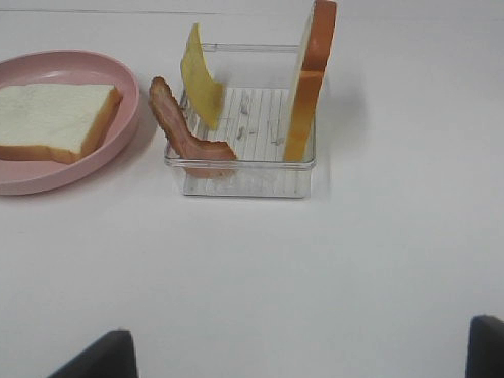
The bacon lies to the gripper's left.
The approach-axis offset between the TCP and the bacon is 35.5 cm.
